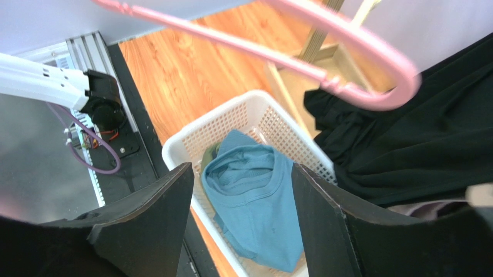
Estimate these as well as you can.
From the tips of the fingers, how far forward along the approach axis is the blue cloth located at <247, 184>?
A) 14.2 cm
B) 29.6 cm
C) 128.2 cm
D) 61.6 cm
A) 14.2 cm
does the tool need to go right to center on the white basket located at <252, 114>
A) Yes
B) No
A) Yes
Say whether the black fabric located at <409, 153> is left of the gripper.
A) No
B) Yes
A) No
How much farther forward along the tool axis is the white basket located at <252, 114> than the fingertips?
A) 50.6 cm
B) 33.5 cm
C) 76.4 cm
B) 33.5 cm
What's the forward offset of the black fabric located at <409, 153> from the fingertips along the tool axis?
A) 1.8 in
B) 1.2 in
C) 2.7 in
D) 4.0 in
D) 4.0 in
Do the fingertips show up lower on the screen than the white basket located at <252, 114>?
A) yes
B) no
A) yes
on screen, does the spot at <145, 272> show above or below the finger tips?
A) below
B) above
A) below
